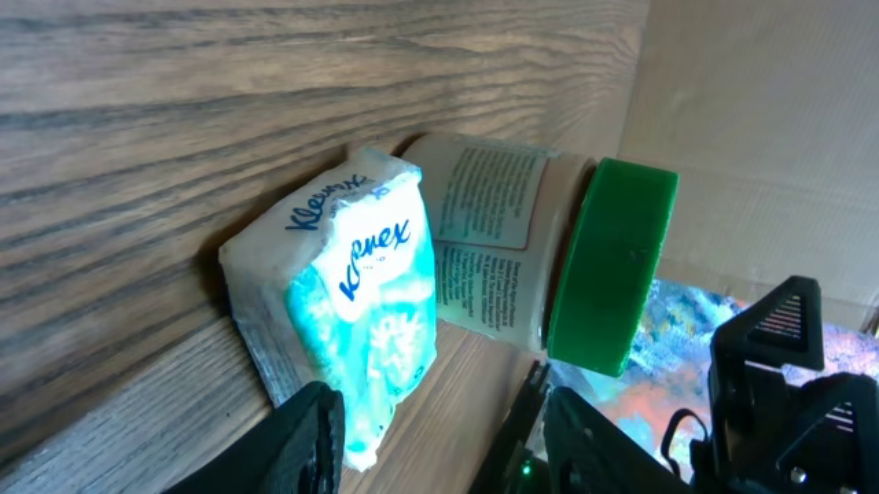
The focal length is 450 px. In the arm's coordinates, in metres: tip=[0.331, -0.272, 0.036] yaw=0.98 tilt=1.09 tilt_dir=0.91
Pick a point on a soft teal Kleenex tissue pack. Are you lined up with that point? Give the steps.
Soft teal Kleenex tissue pack: at (327, 265)
Going straight down, the gripper lands at: (358, 371)
Offset right in the image ≈ -0.001 m
Offset up in the image ≈ 0.028 m
Image right, in the arm's axes = (cos(yaw), sin(yaw)) = (cos(0.98), sin(0.98)) = (0.557, 0.830)
Image up, in the arm's axes = (-sin(yaw), cos(yaw)) = (-0.830, 0.557)
Move = offset right × image right + offset up × image up = -0.001 × (0.557, 0.830) + 0.028 × (-0.830, 0.557) = (-0.024, 0.015) m
Target = tip + move = (0.331, -0.272) + (-0.024, 0.015) = (0.307, -0.257) m
Length of the move = √((-0.024)² + 0.015²) = 0.028 m
Lined up (within 0.02 m)? 0.028 ≥ 0.02, so no
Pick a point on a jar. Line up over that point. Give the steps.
Jar: at (547, 220)
Going straight down, the gripper lands at: (358, 371)
Offset right in the image ≈ 0.052 m
Offset up in the image ≈ 0.023 m
Image right, in the arm's axes = (cos(yaw), sin(yaw)) = (cos(0.98), sin(0.98)) = (0.557, 0.830)
Image up, in the arm's axes = (-sin(yaw), cos(yaw)) = (-0.830, 0.557)
Move = offset right × image right + offset up × image up = 0.052 × (0.557, 0.830) + 0.023 × (-0.830, 0.557) = (0.010, 0.056) m
Target = tip + move = (0.331, -0.272) + (0.010, 0.056) = (0.341, -0.216) m
Length of the move = √(0.010² + 0.056²) = 0.057 m
Lined up before the move (within 0.02 m)? 0.057 ≥ 0.02, so no
